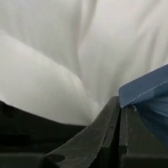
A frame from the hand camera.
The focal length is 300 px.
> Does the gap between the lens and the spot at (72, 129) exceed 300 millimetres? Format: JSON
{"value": false}
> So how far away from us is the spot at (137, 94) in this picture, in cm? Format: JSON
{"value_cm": 13.9}
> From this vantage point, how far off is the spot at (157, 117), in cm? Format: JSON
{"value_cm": 14.8}
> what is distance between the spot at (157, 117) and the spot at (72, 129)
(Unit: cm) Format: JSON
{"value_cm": 6.6}
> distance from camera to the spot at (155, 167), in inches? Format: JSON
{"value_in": 1.3}
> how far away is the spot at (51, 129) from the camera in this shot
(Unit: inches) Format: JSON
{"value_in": 7.1}
